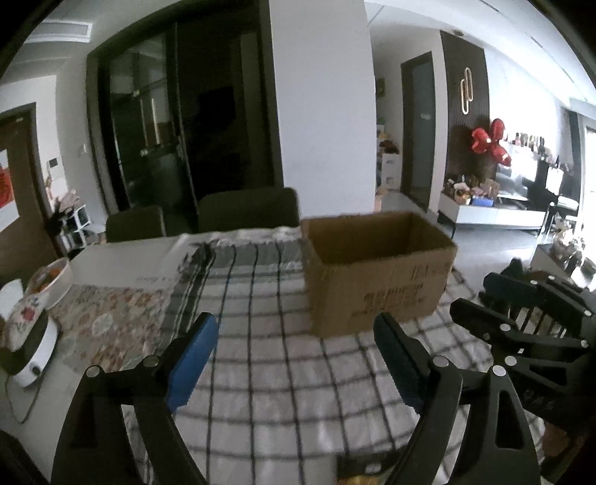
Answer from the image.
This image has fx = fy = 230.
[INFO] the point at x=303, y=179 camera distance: 137.5 cm
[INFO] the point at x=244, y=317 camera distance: 41.0 cm
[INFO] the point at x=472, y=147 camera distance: 172.0 cm
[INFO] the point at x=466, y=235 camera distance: 198.8 cm
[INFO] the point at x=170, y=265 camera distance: 58.1 cm
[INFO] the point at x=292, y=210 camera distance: 74.8 cm
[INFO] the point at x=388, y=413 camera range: 23.2 cm
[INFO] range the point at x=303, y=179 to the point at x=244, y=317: 113.4 cm
